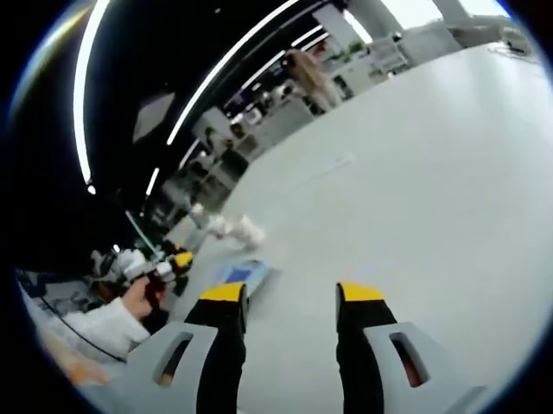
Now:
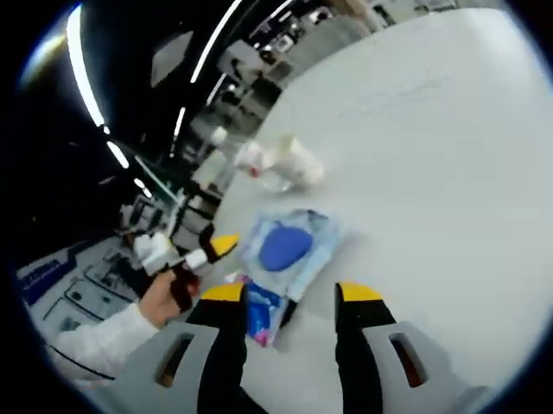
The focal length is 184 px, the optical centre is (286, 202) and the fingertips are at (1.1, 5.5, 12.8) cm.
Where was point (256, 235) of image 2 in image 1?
[220, 277]
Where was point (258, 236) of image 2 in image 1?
[222, 278]
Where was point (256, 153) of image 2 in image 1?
[221, 223]
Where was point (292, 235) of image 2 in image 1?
[244, 277]
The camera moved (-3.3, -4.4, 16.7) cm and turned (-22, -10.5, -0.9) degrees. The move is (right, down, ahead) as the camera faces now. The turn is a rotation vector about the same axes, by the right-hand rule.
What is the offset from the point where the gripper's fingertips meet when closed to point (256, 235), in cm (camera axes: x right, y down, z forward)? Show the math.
Match in image 1: (220, 277)
Lens distortion: too large to triangulate
Depth ≈ 32.5 cm
Right of the camera ≈ -5.4 cm
Down from the camera ≈ 6.1 cm
From the fingertips = (right, down, depth) - fingertips = (-5.4, 6.1, 32.5) - (1.1, 5.5, 12.8) = (-6.5, 0.6, 19.7) cm
Would the fingertips close on that exact spot? no
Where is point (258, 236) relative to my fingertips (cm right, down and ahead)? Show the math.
Match in image 1: (222, 278)
Lens distortion: too large to triangulate
Depth ≈ 32.0 cm
Right of the camera ≈ -4.9 cm
Down from the camera ≈ 6.2 cm
From the fingertips = (right, down, depth) - fingertips = (-4.9, 6.2, 32.0) - (1.1, 5.5, 12.8) = (-6.0, 0.7, 19.2) cm
Would the fingertips close on that exact spot? no
